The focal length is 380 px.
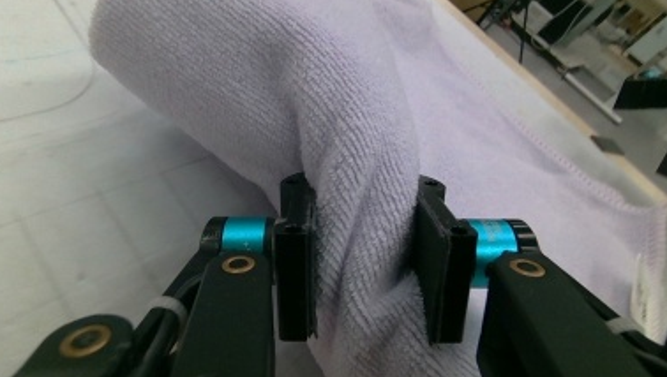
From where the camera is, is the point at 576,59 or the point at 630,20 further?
the point at 630,20

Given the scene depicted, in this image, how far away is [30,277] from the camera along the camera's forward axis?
3.52 inches

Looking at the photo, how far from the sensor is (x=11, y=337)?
0.267 ft

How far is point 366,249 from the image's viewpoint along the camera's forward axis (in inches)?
3.29

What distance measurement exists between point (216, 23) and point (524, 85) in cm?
33.1

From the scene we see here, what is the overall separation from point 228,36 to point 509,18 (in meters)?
3.097

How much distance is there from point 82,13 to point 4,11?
2.5 centimetres

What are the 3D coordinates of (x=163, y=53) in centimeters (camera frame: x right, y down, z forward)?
(-4.1, -3.2, 8.9)

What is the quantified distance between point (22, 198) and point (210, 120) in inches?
2.20

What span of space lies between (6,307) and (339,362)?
76mm

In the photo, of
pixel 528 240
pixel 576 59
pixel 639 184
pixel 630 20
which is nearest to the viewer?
pixel 528 240

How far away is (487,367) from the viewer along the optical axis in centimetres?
7.3

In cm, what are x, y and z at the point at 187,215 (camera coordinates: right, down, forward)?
(-4.6, 0.9, 11.8)

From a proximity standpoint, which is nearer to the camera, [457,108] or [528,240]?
[528,240]

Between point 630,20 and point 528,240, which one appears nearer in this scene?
point 528,240

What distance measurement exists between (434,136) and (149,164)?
0.148 metres

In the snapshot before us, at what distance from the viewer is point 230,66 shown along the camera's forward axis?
0.089 meters

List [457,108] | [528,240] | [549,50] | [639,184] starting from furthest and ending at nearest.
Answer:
[549,50], [639,184], [457,108], [528,240]

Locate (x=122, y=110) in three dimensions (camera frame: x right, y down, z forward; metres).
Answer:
(-0.073, -0.027, 0.130)

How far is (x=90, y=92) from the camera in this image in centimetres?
12.8

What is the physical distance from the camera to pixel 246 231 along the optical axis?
0.080m

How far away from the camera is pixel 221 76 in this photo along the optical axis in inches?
3.54

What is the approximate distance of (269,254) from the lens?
78mm
